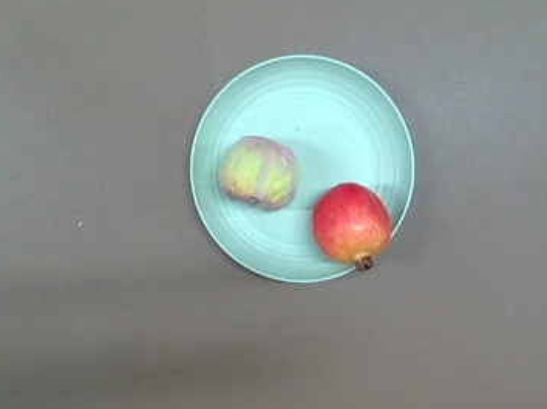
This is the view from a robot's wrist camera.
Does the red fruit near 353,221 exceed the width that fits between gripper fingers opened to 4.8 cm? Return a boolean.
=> true
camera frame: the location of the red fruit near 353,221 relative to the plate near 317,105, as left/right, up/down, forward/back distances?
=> 3.3 cm to the right / 12.4 cm down / 5.1 cm back
